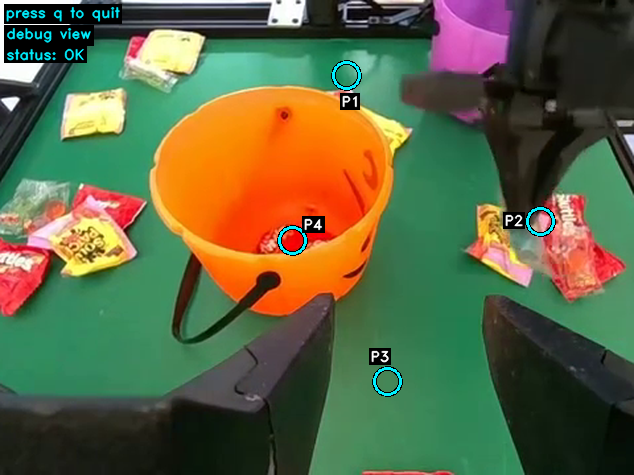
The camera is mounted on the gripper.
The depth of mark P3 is fourteen inches.
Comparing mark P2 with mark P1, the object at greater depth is mark P1.
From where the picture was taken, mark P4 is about sixteen inches away.
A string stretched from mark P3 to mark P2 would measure nine inches.
